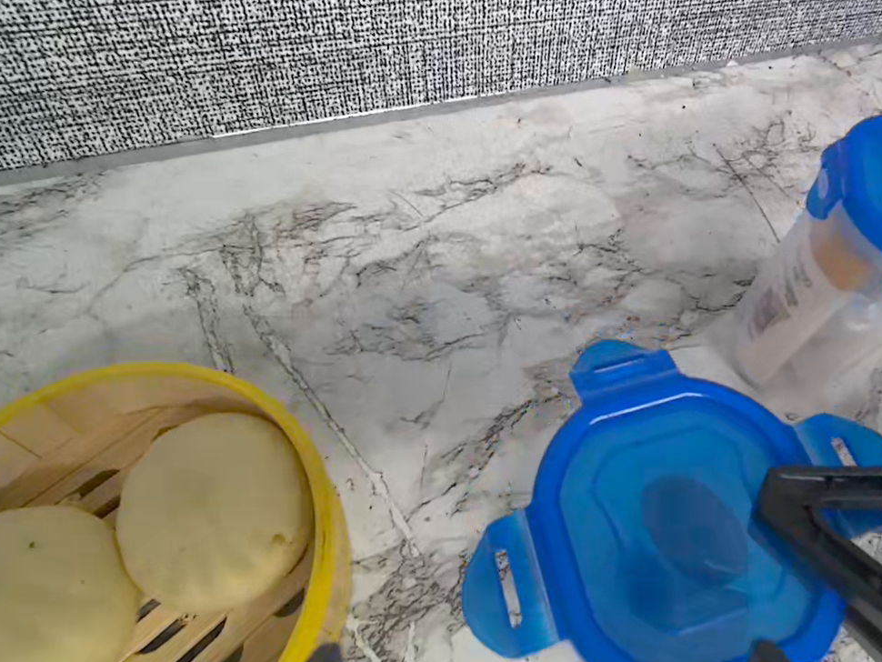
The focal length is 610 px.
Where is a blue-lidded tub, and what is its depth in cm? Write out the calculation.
Location: (637, 566)
Edges: (521, 510), (835, 636)
Apparent size = √((835 - 521)² + (636 - 510)²) = 338 px
Actual size ≈ 8.2 cm
Distance = focal length · actual size / apparent size = 610 · 8.2 / 338 = 14.8 cm
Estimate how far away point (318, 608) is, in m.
0.232
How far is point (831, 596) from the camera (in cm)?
15.1
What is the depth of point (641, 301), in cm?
38.9
